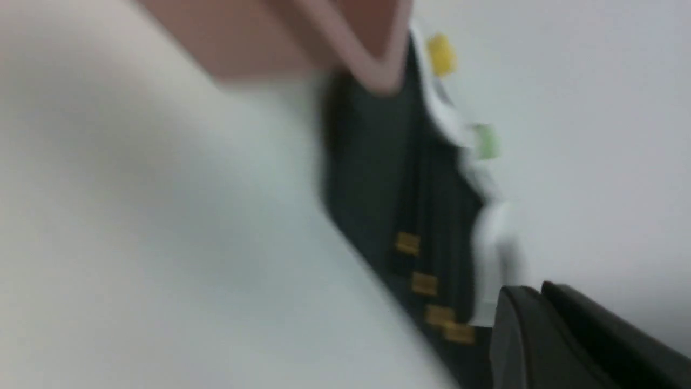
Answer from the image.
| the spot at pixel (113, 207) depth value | 187mm |
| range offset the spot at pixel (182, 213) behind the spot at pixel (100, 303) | 42mm |
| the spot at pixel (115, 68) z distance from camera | 204mm |
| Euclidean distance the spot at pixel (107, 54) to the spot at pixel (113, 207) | 66mm |
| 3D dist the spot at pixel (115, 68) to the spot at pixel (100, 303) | 96mm |
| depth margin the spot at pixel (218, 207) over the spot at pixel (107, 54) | 36mm |
